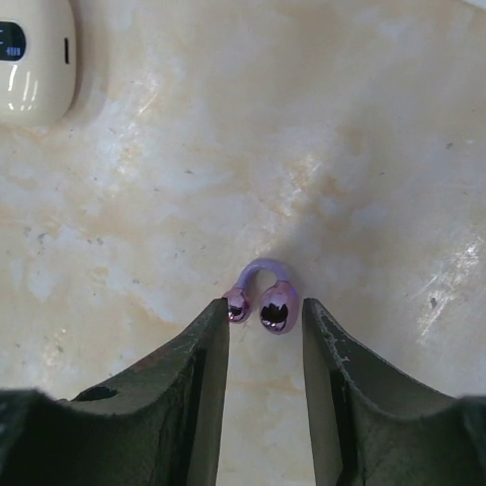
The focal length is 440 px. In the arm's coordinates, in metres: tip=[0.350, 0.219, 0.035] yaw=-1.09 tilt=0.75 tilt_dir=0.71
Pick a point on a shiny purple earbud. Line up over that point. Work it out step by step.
Shiny purple earbud: at (278, 301)
Going straight down, the gripper lands at: (270, 301)
Offset right in the picture: about 0.003 m
Offset up in the picture: about -0.001 m
Picture right, in the arm's axes = (cos(yaw), sin(yaw)) = (cos(-1.09), sin(-1.09)) = (0.462, -0.887)
Picture up, in the arm's axes = (-sin(yaw), cos(yaw)) = (0.887, 0.462)
Move = offset right * picture right + offset up * picture up = 0.003 * (0.462, -0.887) + (-0.001) * (0.887, 0.462) = (0.000, -0.003) m
Target = tip + move = (0.350, 0.219) + (0.000, -0.003) = (0.350, 0.216) m
Length of the move = sqrt(0.000^2 + (-0.003)^2) = 0.003 m
Lined up before moving (within 0.02 m)? 0.003 < 0.02, so yes
